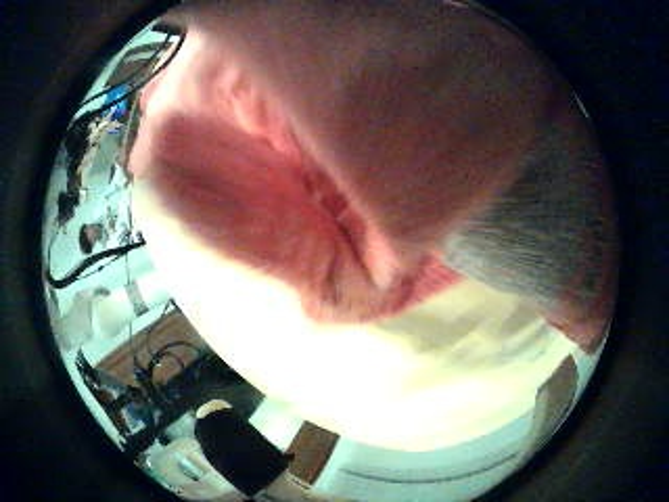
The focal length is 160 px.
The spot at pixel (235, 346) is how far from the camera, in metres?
Roughly 0.148 metres from the viewpoint.
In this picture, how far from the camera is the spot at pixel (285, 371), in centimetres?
About 11.7 centimetres.
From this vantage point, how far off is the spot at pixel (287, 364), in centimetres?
11.0 centimetres from the camera.
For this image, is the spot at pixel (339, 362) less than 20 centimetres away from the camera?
Yes.
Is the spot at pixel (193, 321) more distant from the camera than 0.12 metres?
Yes.
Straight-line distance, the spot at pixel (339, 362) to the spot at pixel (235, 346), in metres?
roughly 0.143 metres
